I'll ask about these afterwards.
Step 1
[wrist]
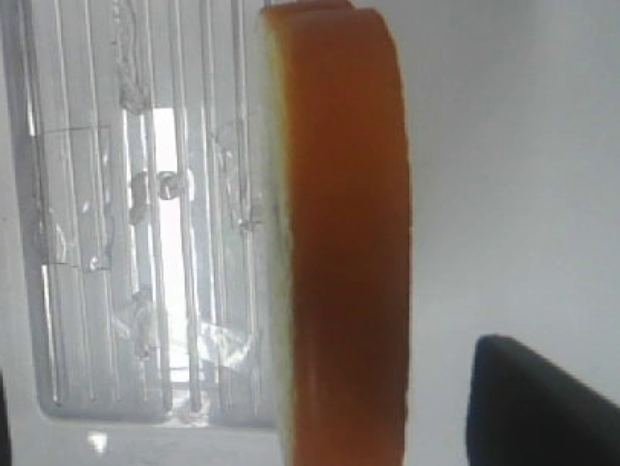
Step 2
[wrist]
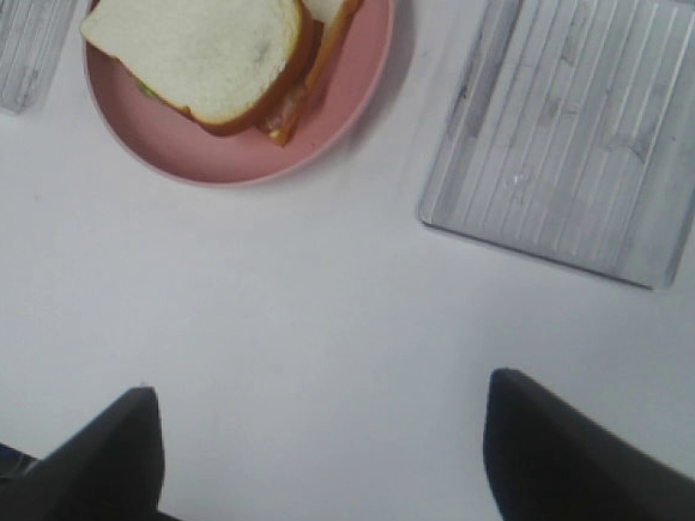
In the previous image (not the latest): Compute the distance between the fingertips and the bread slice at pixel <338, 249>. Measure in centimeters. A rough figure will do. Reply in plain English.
The bread slice at pixel <338, 249> lies roughly 3 cm from the fingertips.

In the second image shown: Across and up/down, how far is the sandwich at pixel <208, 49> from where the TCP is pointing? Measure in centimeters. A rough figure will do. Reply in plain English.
The lateral and vertical move bringing the gripper in line with the sandwich at pixel <208, 49> is 5 cm left and 6 cm up.

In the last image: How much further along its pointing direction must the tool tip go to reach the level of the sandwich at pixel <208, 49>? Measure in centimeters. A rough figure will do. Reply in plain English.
Projected onto the approach axis, the distance from the fingertips to the sandwich at pixel <208, 49> comes to 27 cm.

